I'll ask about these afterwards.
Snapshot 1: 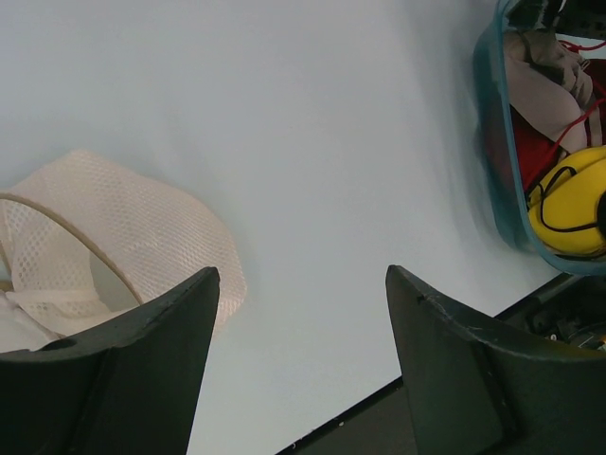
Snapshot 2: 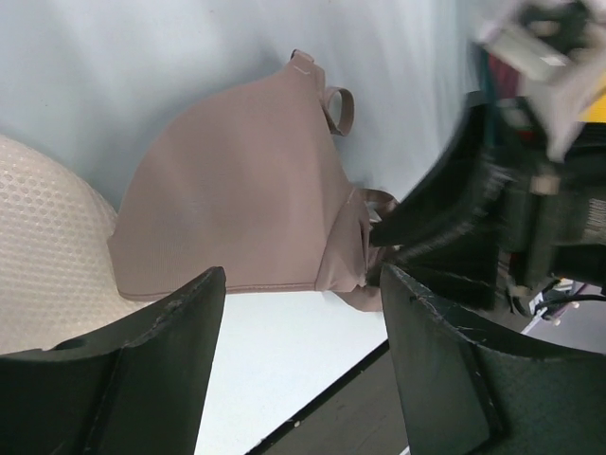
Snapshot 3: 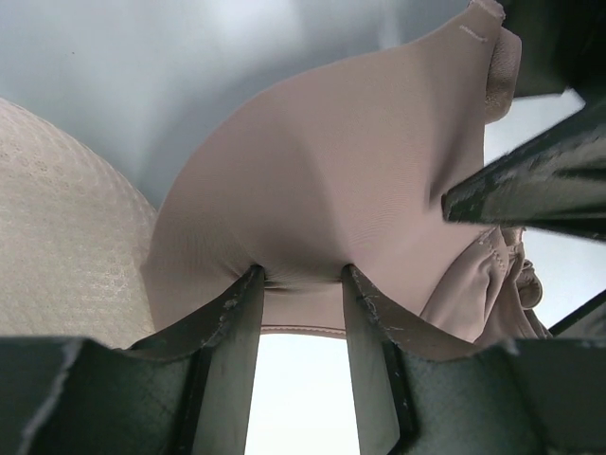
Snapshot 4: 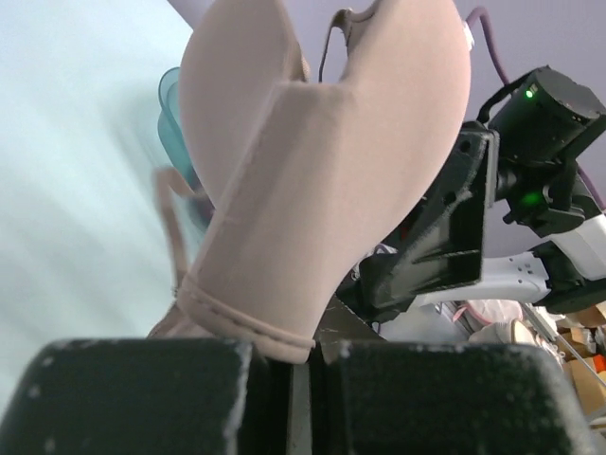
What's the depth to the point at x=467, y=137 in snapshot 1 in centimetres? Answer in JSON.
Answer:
{"estimate_cm": 47.4}
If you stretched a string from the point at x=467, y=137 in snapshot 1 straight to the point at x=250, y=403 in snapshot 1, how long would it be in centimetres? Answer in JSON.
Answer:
{"estimate_cm": 40.4}
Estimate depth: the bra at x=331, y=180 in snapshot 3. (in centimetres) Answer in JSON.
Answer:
{"estimate_cm": 13.3}
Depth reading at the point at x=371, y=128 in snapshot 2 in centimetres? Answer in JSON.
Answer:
{"estimate_cm": 30.4}
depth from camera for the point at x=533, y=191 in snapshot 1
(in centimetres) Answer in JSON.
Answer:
{"estimate_cm": 43.4}
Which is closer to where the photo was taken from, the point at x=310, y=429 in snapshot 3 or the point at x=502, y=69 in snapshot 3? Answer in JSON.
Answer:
{"estimate": "point at x=502, y=69 in snapshot 3"}
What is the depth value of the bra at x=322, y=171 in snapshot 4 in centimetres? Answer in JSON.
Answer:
{"estimate_cm": 8.9}
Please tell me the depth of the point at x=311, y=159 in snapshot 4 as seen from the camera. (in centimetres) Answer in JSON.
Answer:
{"estimate_cm": 8.9}
